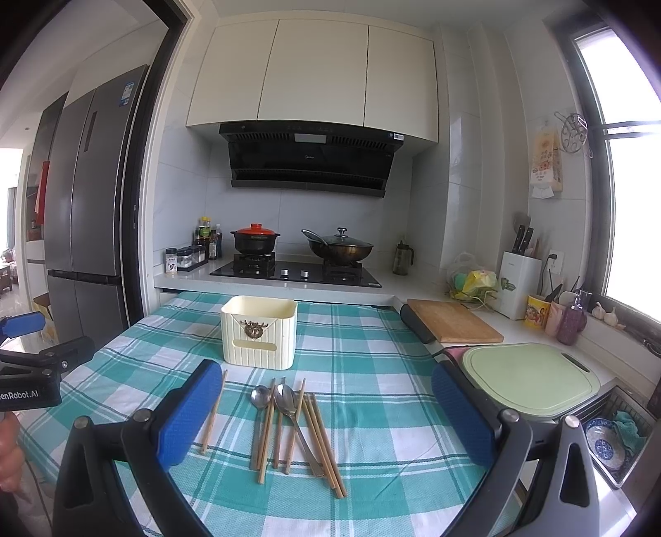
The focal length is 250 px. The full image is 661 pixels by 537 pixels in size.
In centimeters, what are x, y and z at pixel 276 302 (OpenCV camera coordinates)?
(-12.2, 4.2, 61.9)

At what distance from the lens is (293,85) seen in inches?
36.36

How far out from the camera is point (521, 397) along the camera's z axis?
1.063ft

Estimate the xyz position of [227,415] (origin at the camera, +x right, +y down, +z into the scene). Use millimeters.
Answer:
(-169, 223, 373)

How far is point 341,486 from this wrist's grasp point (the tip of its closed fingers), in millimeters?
263

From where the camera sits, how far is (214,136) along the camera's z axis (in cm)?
116.1

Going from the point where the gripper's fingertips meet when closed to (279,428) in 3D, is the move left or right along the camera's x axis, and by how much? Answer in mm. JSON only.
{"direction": "left", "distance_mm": 77}

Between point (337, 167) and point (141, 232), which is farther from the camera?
point (337, 167)

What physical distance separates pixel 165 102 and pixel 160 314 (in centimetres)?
88.1

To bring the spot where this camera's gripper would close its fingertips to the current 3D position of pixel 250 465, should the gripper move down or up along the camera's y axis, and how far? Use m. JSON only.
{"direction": "down", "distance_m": 0.216}

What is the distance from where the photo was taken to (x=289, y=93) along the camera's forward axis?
934mm

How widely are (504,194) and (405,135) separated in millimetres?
535

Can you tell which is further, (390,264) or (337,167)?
(390,264)

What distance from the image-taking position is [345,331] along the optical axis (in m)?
0.77

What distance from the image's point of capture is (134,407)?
0.32 m

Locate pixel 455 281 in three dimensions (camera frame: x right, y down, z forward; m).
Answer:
(0.537, -0.017, 0.953)

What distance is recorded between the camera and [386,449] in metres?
0.33

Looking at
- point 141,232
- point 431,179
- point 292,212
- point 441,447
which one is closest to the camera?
point 441,447

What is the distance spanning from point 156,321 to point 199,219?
0.88m

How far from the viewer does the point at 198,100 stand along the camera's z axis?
908mm

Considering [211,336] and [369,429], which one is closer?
[369,429]

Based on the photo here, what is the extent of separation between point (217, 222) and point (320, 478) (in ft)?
4.91

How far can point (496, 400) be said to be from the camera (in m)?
0.33

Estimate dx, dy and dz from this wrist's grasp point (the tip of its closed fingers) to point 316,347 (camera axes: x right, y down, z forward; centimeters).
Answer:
(-2.6, 12.5, 52.6)

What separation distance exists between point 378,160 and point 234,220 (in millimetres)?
908

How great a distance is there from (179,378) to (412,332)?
685 millimetres

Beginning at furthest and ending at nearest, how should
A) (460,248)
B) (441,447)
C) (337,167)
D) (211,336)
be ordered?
(337,167)
(460,248)
(211,336)
(441,447)
